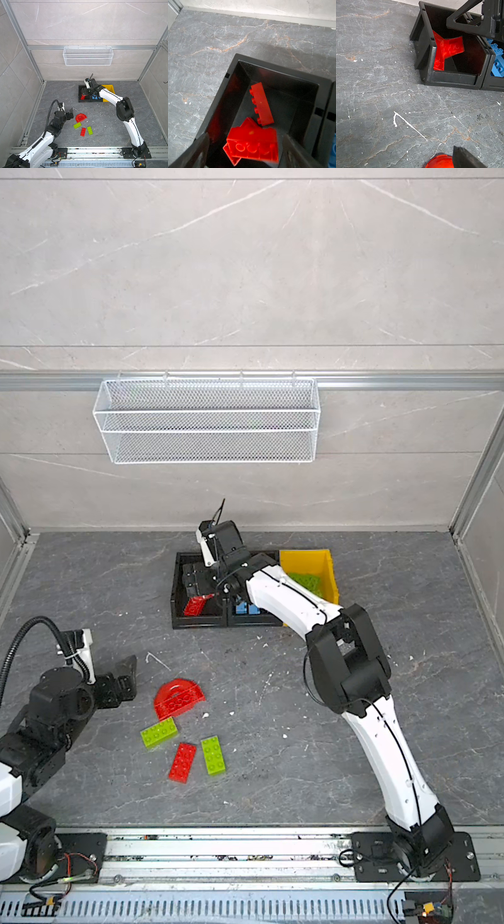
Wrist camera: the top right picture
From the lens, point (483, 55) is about 0.294 metres away.
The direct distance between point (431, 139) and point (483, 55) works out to 0.178 metres.
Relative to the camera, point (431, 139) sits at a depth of 0.239 metres.
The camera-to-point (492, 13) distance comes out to 0.206 metres.
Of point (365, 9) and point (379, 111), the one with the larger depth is point (365, 9).
